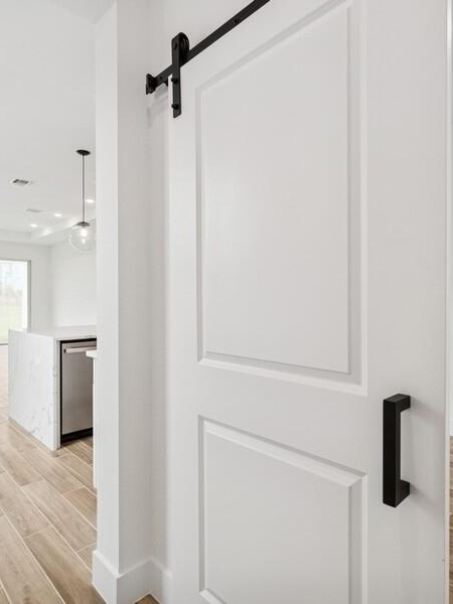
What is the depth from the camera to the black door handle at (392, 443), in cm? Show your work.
Edge pixels: (396, 394), (396, 507)
Real size parallel to the image plane ≈ 23.7 cm
Size in the image = 507 - 394 = 113 px
Focal length ≈ 350 px
Depth = focal length * real size / size in the image = 350 * 23.7 / 113 = 73.4 cm
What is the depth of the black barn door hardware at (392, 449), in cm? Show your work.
Edge pixels: (396, 394), (396, 507)
Real size parallel to the image plane ≈ 23.7 cm
Size in the image = 507 - 394 = 113 px
Depth = focal length * real size / size in the image = 350 * 23.7 / 113 = 73.4 cm
